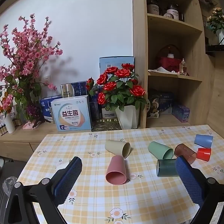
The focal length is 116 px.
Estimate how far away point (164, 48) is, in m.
0.766
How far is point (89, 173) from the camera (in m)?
0.415
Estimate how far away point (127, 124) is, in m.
0.746
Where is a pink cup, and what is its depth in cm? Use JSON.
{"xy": [116, 170], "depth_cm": 34.9}
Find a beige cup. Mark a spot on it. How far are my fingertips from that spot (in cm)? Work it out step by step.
Where the fingertips would meet: at (127, 153), depth: about 13.1 cm
Beige cup: at (118, 148), depth: about 48.2 cm
Ahead = object depth - fingertip depth = 48.2 - 13.1 = 35.1 cm
Right of the fingertips: about -4.2 cm
Down from the fingertips: about 7.0 cm
Distance = sqrt(ahead^2 + right^2 + down^2) = sqrt(35.1^2 + (-4.2)^2 + 7.0^2) = 36.0 cm
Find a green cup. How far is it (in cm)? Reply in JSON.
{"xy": [160, 150], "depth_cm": 46.3}
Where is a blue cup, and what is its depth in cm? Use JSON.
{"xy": [203, 141], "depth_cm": 52.5}
